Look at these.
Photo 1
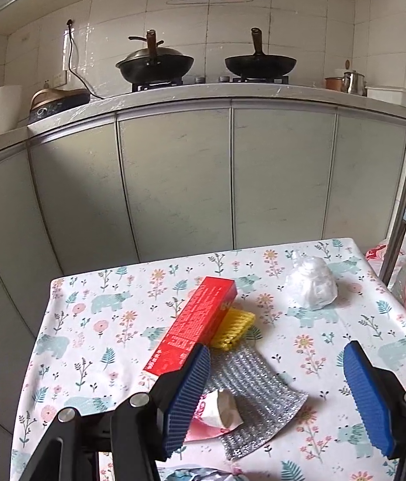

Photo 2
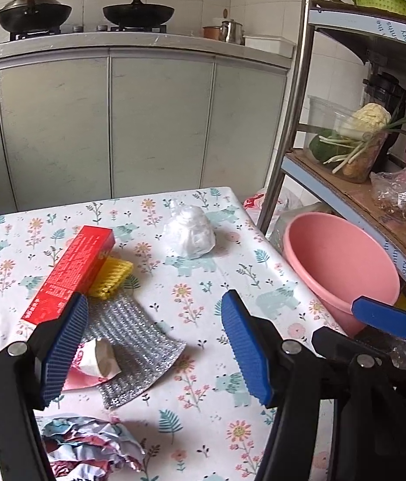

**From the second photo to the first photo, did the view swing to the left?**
Yes

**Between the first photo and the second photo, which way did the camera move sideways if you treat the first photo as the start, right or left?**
Right

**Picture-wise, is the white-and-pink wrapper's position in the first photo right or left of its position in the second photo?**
Right

